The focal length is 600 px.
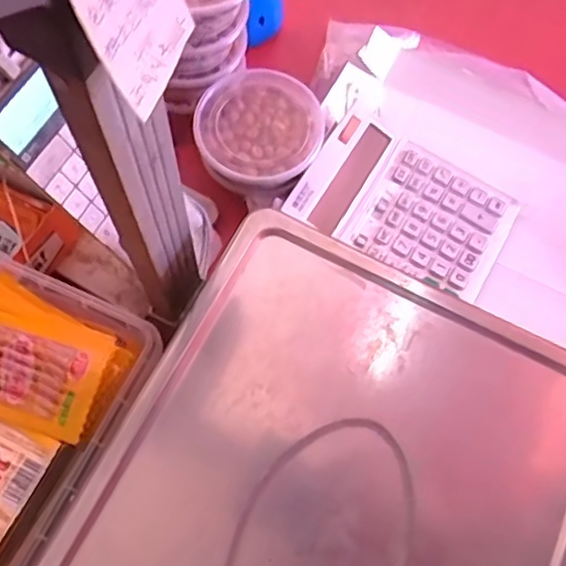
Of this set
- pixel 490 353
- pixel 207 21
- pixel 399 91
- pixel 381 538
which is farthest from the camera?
pixel 399 91

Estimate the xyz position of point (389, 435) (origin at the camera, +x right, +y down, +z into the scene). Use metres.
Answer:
(0.063, 0.090, 0.351)

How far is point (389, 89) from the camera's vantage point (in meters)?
0.624

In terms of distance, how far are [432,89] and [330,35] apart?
0.396 ft

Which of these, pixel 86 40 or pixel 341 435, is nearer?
pixel 86 40

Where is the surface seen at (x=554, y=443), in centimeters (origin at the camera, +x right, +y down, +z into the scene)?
(16.0, 9.5, 35.2)

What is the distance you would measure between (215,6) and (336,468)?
0.361 meters

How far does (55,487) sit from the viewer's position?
0.368 metres

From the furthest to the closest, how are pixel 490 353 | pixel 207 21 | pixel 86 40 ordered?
1. pixel 207 21
2. pixel 490 353
3. pixel 86 40

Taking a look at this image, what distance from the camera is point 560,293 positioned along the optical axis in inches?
21.82

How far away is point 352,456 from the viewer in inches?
13.51

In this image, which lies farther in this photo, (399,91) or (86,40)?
(399,91)

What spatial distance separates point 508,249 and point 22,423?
17.40 inches

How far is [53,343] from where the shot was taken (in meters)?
0.384

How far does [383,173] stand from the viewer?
22.25 inches

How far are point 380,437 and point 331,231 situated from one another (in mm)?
238

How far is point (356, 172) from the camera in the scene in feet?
1.833

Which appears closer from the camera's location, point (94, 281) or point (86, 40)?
point (86, 40)

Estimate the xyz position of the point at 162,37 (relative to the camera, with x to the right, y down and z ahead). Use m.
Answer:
(-0.041, -0.083, 0.202)

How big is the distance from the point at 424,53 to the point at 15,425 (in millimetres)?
536

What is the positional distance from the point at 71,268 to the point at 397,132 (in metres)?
0.331

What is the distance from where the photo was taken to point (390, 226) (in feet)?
1.790

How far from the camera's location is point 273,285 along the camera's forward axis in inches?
14.52
